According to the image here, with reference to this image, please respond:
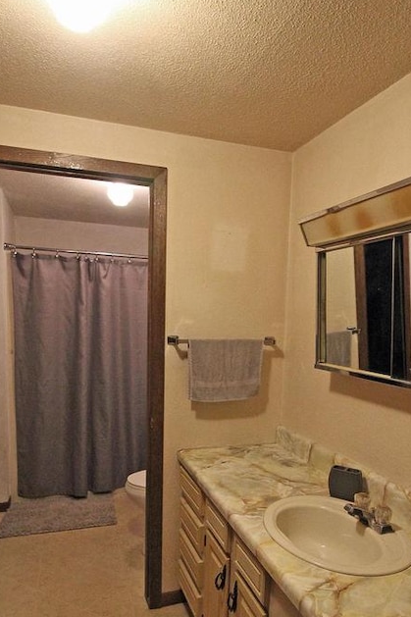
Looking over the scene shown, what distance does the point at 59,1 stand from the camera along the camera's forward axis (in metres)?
1.20

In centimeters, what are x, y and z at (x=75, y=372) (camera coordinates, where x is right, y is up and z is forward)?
(-102, -52, 345)

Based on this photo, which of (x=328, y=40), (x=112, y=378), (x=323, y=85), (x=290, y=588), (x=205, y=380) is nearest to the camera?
(x=290, y=588)

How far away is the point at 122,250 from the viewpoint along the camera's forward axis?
390 cm

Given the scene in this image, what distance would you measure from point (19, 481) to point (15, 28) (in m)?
2.93

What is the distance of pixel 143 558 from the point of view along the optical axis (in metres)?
2.47

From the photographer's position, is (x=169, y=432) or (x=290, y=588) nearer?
(x=290, y=588)

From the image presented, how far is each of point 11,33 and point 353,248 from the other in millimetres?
1269

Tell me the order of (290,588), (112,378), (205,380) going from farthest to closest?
1. (112,378)
2. (205,380)
3. (290,588)

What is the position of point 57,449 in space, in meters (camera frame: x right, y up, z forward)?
(-1.14, -1.11, 3.32)

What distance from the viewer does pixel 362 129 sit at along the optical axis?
1.73 m

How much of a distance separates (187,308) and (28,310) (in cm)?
177

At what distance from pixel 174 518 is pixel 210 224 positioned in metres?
1.45

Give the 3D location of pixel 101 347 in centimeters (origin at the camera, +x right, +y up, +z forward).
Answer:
(-82, -33, 350)

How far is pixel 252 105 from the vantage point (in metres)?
1.80

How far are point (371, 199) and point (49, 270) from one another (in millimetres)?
2614

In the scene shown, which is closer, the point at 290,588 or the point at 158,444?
the point at 290,588

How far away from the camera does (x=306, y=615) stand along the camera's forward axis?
902 mm

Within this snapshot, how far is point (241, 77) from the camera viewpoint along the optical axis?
1.61 m

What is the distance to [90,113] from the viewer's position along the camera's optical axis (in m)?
1.97

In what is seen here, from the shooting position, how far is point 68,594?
2.12m

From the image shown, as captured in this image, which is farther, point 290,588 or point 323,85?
point 323,85

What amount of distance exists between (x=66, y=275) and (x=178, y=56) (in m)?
2.24
